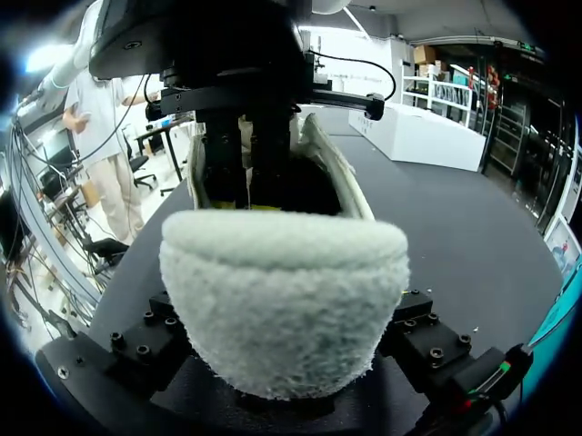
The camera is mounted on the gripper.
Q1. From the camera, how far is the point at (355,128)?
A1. 0.559 meters

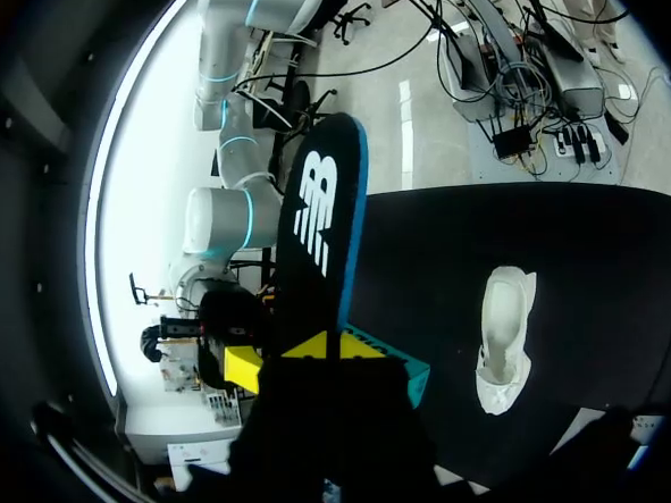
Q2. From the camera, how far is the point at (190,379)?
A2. 2.543 meters

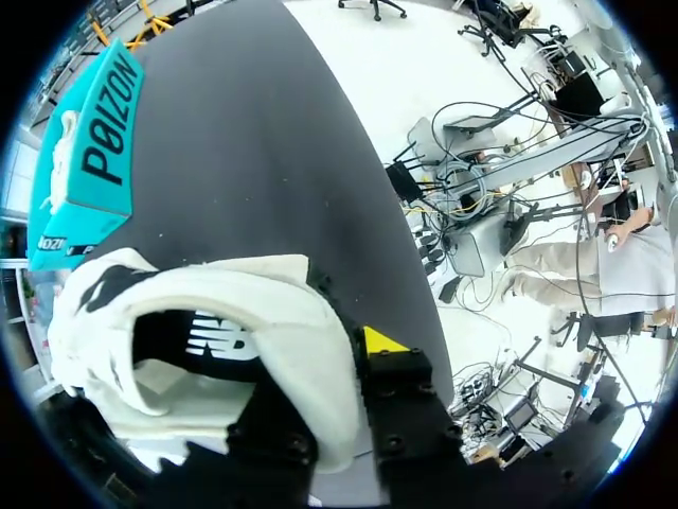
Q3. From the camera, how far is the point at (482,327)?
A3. 1.213 meters

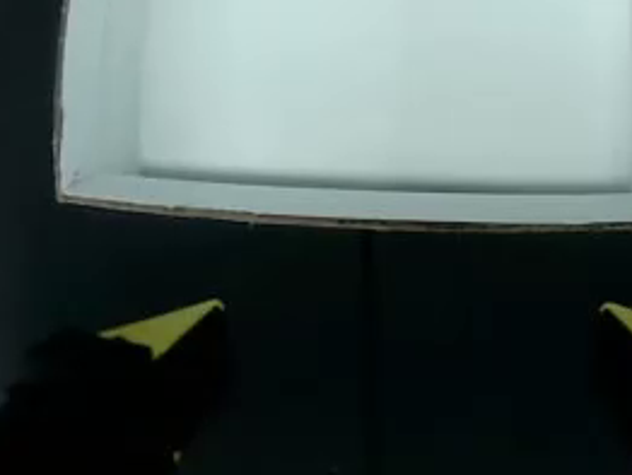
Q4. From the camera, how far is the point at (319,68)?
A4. 0.339 meters

